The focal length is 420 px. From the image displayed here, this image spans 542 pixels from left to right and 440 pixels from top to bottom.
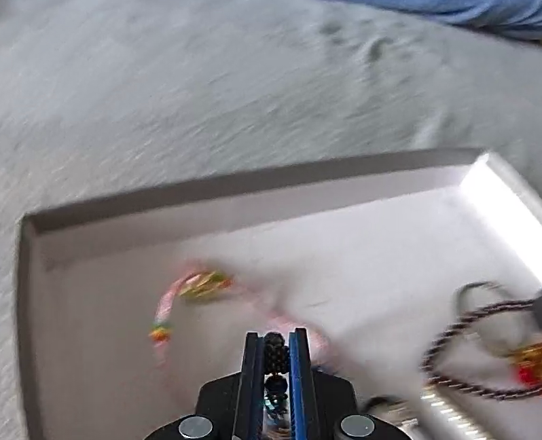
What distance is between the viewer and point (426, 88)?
16.28 inches

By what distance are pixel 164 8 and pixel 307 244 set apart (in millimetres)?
382

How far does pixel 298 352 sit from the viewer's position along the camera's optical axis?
102 millimetres

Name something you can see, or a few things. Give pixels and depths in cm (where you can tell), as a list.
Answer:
- pink cord bracelet (170, 296)
- white tray (115, 237): 18.4 cm
- dark blue beaded bracelet (275, 355)

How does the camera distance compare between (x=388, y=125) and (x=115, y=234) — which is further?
(x=388, y=125)

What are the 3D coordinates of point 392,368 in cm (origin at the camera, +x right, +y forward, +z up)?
(5.6, 17.7, -6.7)

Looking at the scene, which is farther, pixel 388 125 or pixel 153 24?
pixel 153 24

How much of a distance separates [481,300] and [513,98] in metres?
0.403

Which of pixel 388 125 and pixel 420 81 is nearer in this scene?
pixel 388 125

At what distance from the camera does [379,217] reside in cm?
24.4

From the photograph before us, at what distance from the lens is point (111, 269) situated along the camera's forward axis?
18.5 cm

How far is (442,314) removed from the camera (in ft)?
0.666

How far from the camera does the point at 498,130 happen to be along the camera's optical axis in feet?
1.288

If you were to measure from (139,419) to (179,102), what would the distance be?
0.745 ft

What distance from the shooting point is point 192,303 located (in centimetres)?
18.2

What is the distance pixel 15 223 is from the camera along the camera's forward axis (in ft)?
0.637

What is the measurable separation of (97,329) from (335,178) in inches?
5.65

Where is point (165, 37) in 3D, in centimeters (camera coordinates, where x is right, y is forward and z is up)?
(-10.5, 37.9, 18.2)
